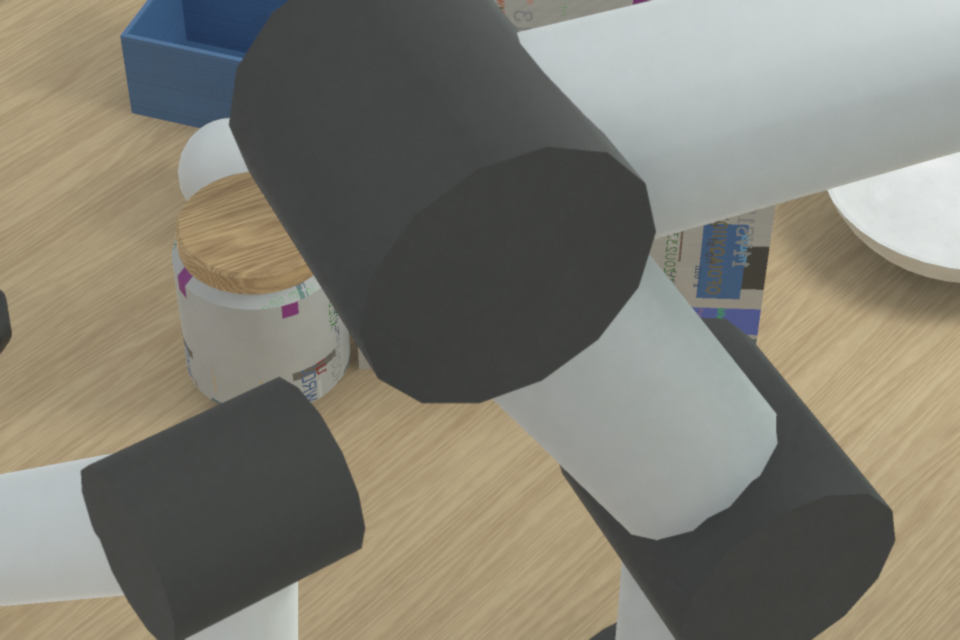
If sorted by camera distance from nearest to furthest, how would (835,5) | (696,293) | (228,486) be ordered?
1. (228,486)
2. (835,5)
3. (696,293)

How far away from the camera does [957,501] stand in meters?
1.028

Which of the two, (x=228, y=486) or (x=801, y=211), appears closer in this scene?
(x=228, y=486)

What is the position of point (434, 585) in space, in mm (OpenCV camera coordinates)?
(-22, 129, 989)

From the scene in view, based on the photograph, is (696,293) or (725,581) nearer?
(725,581)

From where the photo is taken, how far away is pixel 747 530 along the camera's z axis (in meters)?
0.723

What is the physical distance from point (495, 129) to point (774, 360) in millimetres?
572

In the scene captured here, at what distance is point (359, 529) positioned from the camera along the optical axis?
0.543 meters

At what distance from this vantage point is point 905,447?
105.4 cm

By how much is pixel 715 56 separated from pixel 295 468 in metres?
0.184

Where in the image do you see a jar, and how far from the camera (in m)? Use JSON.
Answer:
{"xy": [250, 298], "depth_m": 1.008}

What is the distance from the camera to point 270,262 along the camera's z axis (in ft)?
3.292

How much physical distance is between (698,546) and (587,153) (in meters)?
0.223

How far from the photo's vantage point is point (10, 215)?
1181 millimetres

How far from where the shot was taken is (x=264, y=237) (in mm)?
1016

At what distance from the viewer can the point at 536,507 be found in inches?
40.32

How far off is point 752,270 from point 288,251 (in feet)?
0.767

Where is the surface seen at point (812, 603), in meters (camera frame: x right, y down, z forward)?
(0.126, 0.108, 0.774)
